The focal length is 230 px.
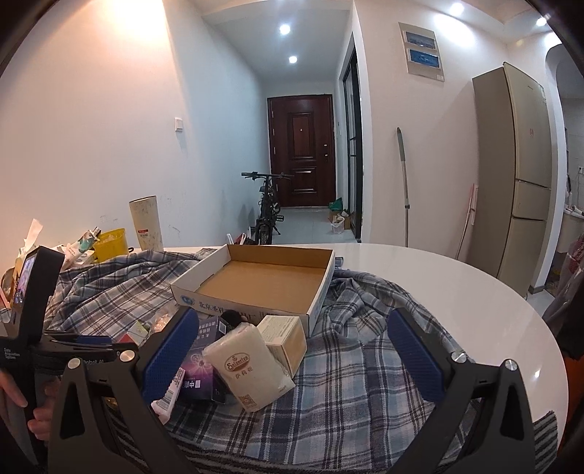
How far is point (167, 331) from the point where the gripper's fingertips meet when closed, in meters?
0.073

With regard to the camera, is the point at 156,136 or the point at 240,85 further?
the point at 240,85

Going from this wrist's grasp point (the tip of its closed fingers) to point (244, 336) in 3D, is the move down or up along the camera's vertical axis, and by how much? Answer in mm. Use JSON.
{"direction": "down", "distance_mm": 43}

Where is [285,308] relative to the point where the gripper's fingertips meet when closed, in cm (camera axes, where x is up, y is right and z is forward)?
(-6.0, -1.0, 19.6)

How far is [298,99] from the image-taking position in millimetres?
3522

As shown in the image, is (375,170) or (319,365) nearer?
(319,365)

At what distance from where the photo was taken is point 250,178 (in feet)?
9.315

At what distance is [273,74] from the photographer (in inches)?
115.06

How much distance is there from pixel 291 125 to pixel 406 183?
3040 millimetres

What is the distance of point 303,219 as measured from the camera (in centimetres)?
349.4

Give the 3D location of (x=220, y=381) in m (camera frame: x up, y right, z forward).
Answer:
(-0.131, -0.067, 0.177)

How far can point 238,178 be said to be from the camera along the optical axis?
2.382m

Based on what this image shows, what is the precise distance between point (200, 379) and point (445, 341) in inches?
10.58

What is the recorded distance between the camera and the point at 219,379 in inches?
7.00

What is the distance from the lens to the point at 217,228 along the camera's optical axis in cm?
191.0

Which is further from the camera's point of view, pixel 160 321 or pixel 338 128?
pixel 338 128

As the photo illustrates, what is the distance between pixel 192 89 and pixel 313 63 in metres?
2.228

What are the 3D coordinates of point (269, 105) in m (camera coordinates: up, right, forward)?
(2.567, -0.401, 3.613)

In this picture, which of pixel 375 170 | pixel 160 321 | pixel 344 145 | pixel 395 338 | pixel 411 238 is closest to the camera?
pixel 395 338

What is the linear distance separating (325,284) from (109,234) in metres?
0.640

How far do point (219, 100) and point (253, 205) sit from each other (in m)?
1.563

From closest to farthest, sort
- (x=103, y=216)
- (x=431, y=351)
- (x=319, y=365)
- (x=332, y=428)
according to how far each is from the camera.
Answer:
(x=431, y=351)
(x=332, y=428)
(x=319, y=365)
(x=103, y=216)

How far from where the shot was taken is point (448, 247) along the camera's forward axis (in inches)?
58.77

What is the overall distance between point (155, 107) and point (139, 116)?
153 millimetres

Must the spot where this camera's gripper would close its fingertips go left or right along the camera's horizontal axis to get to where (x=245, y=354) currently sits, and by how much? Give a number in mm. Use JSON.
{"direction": "left", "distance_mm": 40}

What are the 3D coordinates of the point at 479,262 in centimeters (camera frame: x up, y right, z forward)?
(-15.2, 148.1, 129.8)

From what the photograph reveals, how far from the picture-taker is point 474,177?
127.4 centimetres
